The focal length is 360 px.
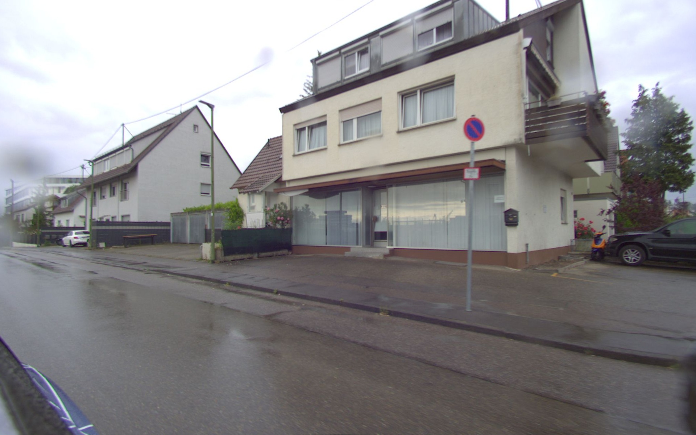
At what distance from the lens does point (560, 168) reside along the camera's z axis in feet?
46.4

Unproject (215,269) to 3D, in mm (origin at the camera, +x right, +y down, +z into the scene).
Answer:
(-4300, 1742, 12233)

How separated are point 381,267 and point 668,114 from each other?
26705 mm

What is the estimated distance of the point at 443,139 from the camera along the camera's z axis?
11559 mm

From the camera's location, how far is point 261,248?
50.7ft

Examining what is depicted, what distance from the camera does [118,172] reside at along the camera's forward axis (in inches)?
1256

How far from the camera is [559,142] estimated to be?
397 inches

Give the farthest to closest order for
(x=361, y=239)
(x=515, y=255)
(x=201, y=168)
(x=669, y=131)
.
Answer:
(x=201, y=168), (x=669, y=131), (x=361, y=239), (x=515, y=255)

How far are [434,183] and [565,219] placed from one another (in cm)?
727

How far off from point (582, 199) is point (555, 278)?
498 inches

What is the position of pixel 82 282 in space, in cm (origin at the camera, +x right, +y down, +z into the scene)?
(-732, 180, 1018)

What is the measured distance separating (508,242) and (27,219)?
82977mm

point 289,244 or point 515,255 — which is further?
point 289,244

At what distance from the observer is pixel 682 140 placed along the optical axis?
2504 centimetres

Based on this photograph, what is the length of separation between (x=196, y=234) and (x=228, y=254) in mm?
13648

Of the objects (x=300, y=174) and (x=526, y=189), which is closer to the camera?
(x=526, y=189)

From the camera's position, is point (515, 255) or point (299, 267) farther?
point (299, 267)

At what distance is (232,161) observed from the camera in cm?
3615

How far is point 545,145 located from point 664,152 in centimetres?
2124

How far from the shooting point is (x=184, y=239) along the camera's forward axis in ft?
91.1

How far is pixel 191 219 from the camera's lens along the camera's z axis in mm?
27086

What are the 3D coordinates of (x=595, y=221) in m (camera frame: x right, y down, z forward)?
(12.95, 0.27, 18.50)

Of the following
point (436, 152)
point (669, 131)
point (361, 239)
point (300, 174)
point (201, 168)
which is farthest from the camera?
point (201, 168)
